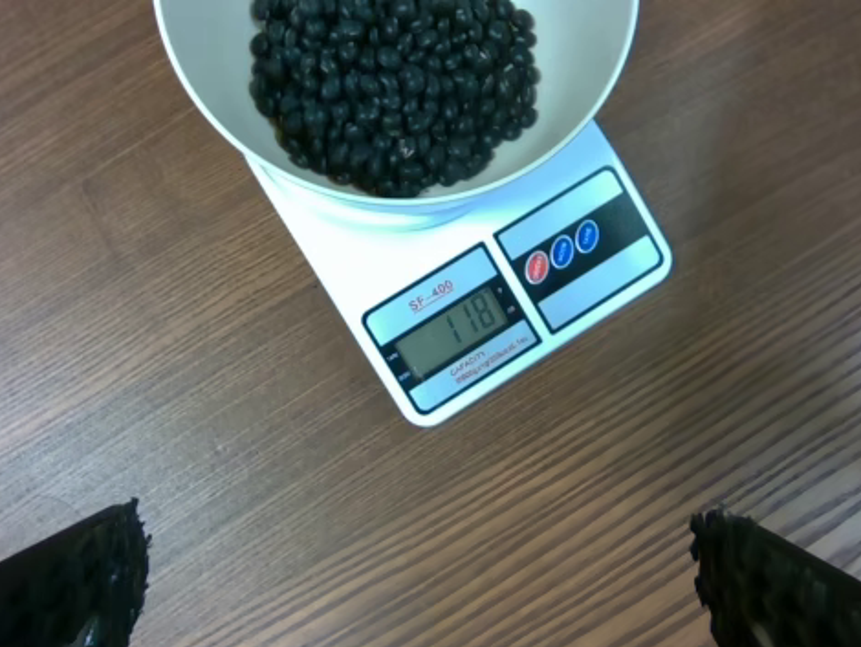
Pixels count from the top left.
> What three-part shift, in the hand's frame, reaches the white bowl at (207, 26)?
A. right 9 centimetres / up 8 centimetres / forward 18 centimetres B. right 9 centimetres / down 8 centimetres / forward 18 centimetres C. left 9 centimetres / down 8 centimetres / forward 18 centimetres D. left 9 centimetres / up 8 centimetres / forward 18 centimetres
D.
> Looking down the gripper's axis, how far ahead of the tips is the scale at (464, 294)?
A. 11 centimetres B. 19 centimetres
B.
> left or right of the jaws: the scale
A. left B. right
B.
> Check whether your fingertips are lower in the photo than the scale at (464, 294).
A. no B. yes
B.
